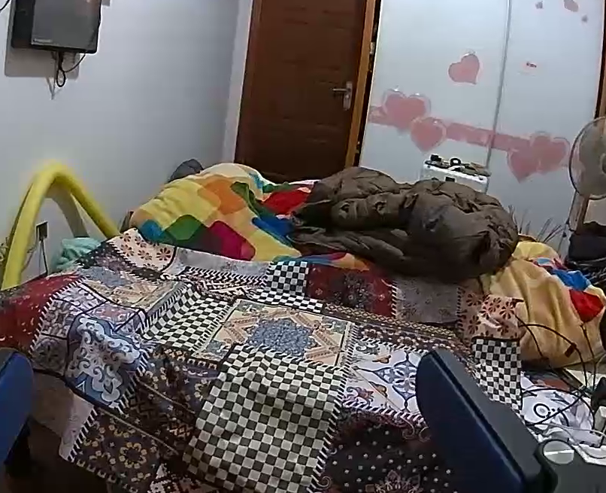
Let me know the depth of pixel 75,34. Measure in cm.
138.2cm
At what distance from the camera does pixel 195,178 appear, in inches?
53.9in
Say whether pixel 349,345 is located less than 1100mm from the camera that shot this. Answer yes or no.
yes
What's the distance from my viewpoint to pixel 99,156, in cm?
187.2cm
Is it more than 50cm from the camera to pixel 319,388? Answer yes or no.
yes
